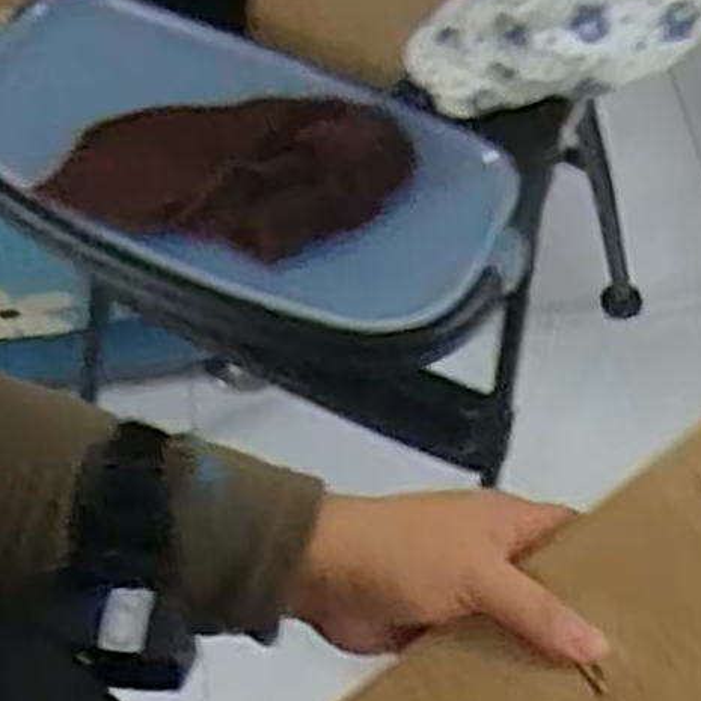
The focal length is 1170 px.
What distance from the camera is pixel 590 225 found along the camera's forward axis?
1.251m

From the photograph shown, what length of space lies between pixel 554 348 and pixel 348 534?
1169mm

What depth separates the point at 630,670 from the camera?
17.88 inches

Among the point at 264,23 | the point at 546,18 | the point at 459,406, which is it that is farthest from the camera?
the point at 459,406

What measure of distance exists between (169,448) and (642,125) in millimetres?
1608

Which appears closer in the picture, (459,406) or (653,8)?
(653,8)

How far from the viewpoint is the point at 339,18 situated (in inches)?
36.93

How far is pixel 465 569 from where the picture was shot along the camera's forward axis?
0.459 m

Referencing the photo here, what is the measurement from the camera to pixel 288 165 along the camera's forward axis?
0.809 meters

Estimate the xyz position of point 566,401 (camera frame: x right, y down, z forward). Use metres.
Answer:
(0.295, 0.069, 1.621)

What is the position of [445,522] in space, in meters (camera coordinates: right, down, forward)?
(0.037, 0.067, 0.467)

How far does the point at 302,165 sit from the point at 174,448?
0.396 metres

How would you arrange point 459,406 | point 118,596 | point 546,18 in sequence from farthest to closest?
point 459,406, point 546,18, point 118,596

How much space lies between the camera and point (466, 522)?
0.469m

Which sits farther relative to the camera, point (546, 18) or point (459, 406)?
point (459, 406)

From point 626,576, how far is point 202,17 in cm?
64.1

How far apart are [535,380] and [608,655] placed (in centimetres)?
116.9

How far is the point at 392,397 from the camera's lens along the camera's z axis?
3.654ft

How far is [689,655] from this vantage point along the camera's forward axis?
17.86 inches

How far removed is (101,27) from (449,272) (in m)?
0.331

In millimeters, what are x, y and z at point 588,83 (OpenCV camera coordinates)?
(170, -190, 832)

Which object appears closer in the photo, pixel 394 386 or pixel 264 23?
pixel 264 23

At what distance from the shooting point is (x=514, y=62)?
2.691 ft
